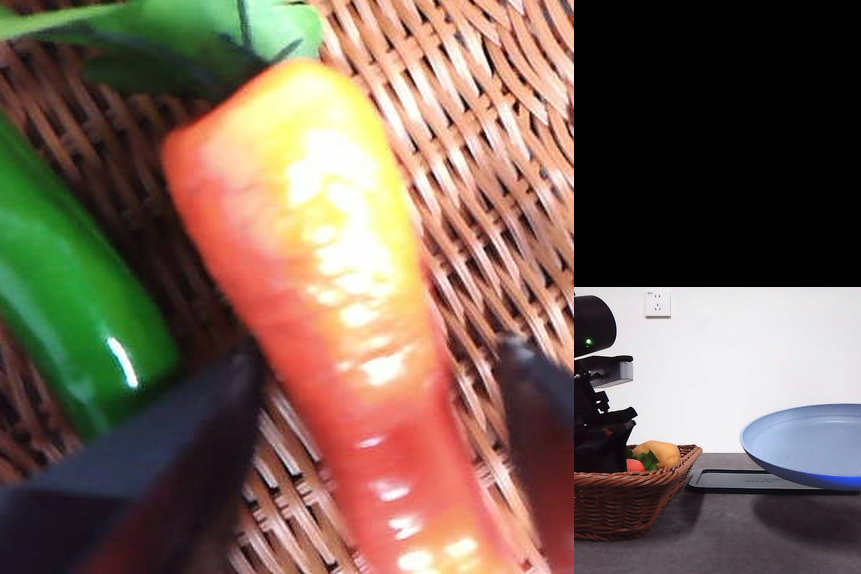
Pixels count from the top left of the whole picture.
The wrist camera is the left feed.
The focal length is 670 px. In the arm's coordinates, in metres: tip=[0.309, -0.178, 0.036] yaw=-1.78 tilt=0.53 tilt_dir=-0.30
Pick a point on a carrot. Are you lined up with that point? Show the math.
Carrot: pixel (334, 293)
Spot straight below the gripper: (382, 355)
Error right in the picture: about -0.009 m
Error up in the picture: about 0.010 m
Picture right, in the arm's axes = (cos(yaw), sin(yaw)) = (cos(-1.78), sin(-1.78)) = (-0.208, -0.978)
Picture up, in the arm's axes = (-sin(yaw), cos(yaw)) = (0.978, -0.208)
Move = error right * picture right + error up * picture up = -0.009 * (-0.208, -0.978) + 0.010 * (0.978, -0.208) = (0.012, 0.007) m
New position = tip + move = (0.309, -0.178) + (0.012, 0.007) = (0.321, -0.171) m
Distance to move = sqrt(0.012^2 + 0.007^2) = 0.014 m
Lined up (within 0.02 m)? 0.014 < 0.02, so yes
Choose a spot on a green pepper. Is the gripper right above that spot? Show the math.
Green pepper: pixel (33, 265)
Spot straight below the gripper: (382, 355)
Error right in the picture: about -0.062 m
Error up in the picture: about 0.017 m
Picture right, in the arm's axes = (cos(yaw), sin(yaw)) = (cos(-1.78), sin(-1.78)) = (-0.208, -0.978)
Picture up, in the arm's axes = (-sin(yaw), cos(yaw)) = (0.978, -0.208)
Move = error right * picture right + error up * picture up = -0.062 * (-0.208, -0.978) + 0.017 * (0.978, -0.208) = (0.030, 0.057) m
New position = tip + move = (0.309, -0.178) + (0.030, 0.057) = (0.339, -0.121) m
Distance to move = sqrt(0.030^2 + 0.057^2) = 0.064 m
Lined up (within 0.02 m)? 0.064 >= 0.02, so no
